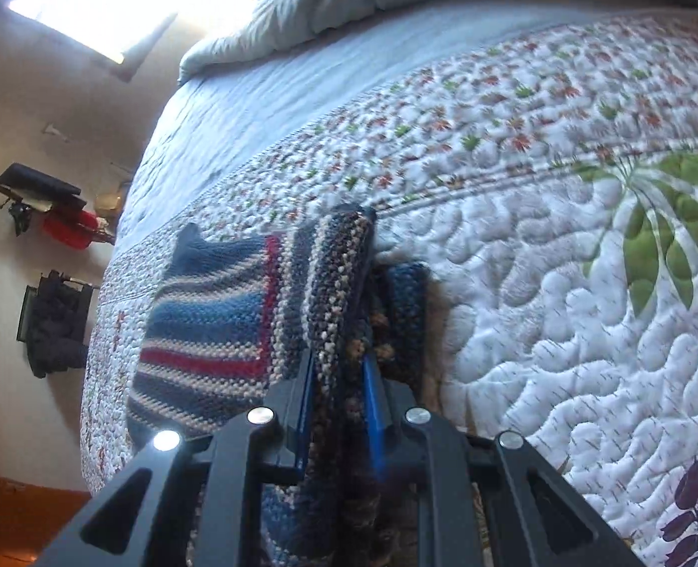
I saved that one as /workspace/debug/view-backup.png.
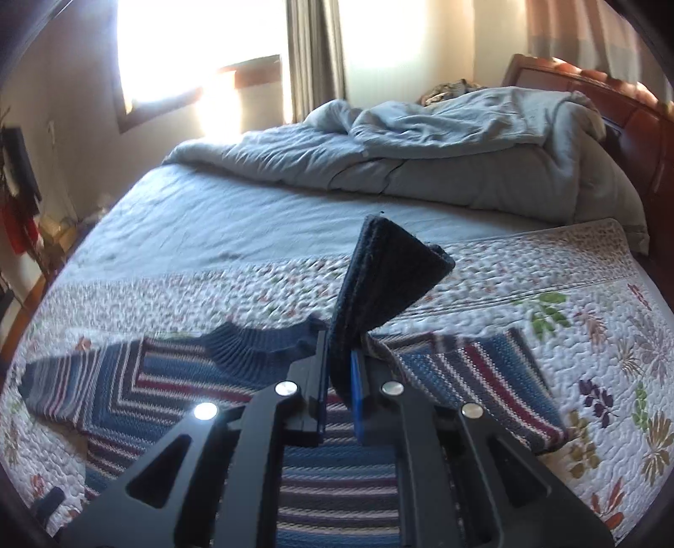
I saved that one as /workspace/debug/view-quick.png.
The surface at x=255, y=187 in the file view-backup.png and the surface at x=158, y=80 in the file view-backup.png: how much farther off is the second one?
About 104.1 cm

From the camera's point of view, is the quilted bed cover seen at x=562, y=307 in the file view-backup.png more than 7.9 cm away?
Yes

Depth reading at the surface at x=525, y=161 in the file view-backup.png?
About 13.3 cm

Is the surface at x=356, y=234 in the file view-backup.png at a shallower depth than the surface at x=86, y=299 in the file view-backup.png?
Yes

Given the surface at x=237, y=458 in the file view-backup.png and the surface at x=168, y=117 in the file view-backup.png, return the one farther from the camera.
The surface at x=168, y=117 in the file view-backup.png

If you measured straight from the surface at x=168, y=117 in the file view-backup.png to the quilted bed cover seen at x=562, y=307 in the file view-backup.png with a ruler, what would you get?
About 144.8 cm

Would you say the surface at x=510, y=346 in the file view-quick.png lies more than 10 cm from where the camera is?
Yes

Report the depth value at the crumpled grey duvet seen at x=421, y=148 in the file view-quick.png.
About 52.5 cm

